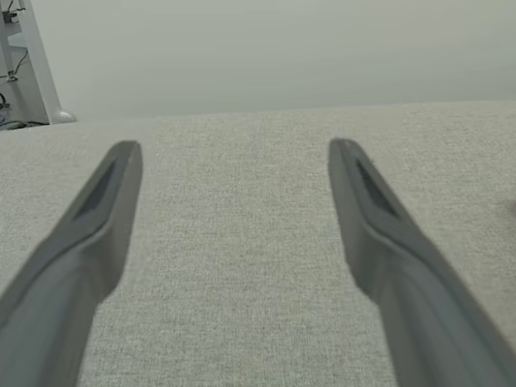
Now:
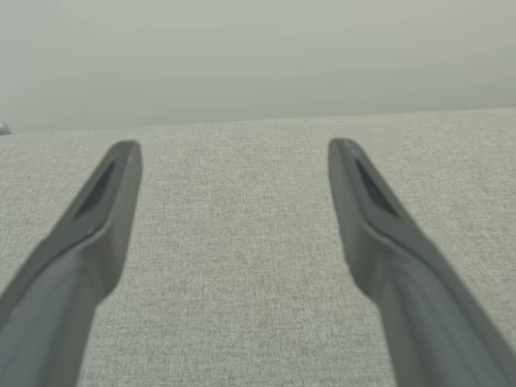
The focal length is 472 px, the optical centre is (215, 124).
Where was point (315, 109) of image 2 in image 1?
[370, 100]
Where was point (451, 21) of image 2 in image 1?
[511, 10]
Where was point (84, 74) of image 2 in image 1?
[147, 68]
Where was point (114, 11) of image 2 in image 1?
[176, 6]
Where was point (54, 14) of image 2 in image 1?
[120, 10]
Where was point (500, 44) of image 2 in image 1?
out of view
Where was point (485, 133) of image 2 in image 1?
out of view
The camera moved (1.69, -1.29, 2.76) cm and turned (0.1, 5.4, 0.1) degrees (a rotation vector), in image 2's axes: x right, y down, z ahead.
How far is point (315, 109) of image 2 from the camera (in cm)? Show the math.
Same point in image 1: (370, 100)
Lens distortion: small
With the camera's turn undone = (370, 100) rotated by (-0.1, -5.4, -0.1) degrees = (322, 101)
Disparity in y = 101 - 109 = -8 px, too small to triangulate
Depth: about 69.3 cm
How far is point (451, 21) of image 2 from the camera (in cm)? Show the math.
Same point in image 1: (511, 10)
Lens distortion: small
With the camera's turn undone = (511, 10) rotated by (-0.1, -5.4, -0.1) degrees = (452, 16)
Disparity in y = 16 - 21 = -5 px, too small to triangulate
Depth: about 61.6 cm
